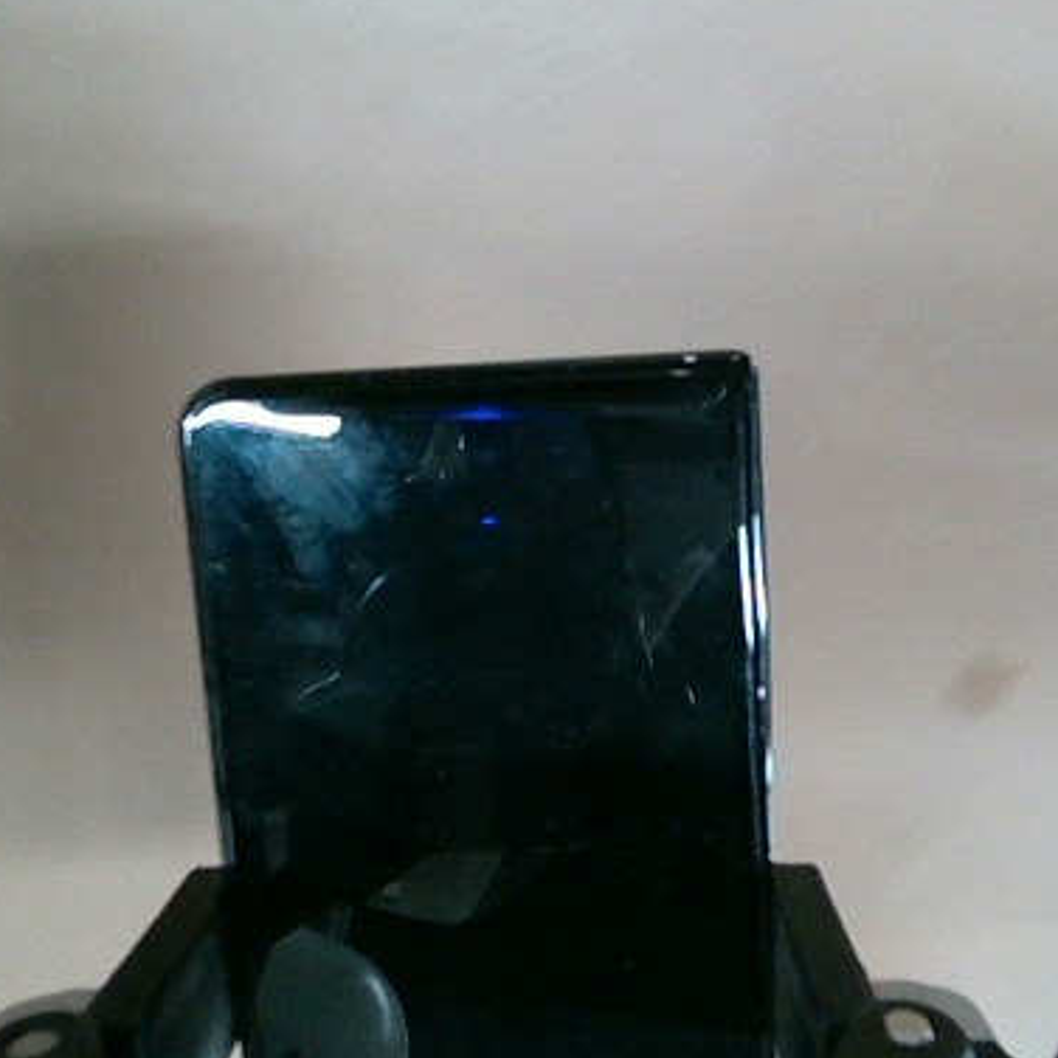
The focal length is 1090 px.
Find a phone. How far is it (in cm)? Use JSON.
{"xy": [476, 578], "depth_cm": 13.2}
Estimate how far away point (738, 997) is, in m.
0.14
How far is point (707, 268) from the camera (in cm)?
30.3
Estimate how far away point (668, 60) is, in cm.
27.5
